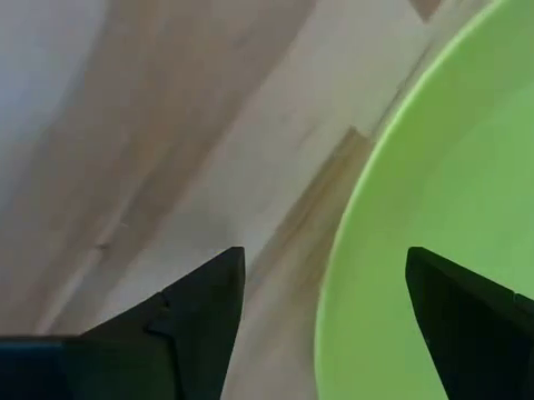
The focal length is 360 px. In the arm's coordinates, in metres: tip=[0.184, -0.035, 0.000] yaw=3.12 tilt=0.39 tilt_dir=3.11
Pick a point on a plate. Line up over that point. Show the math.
Plate: at (521, 190)
Going straight down, the gripper lands at: (322, 253)
Offset right in the picture ≈ 0.083 m
Offset up in the picture ≈ 0.013 m
Picture right, in the arm's axes = (cos(yaw), sin(yaw)) = (cos(3.12), sin(3.12)) = (-1.000, 0.022)
Picture up, in the arm's axes = (-sin(yaw), cos(yaw)) = (-0.022, -1.000)
Move = offset right × picture right + offset up × picture up = 0.083 × (-1.000, 0.022) + 0.013 × (-0.022, -1.000) = (-0.083, -0.011) m
Target = tip + move = (0.184, -0.035) + (-0.083, -0.011) = (0.101, -0.046) m
Length of the move = √((-0.083)² + (-0.011)²) = 0.084 m
Lined up before the move (within 0.02 m)? 0.084 ≥ 0.02, so no
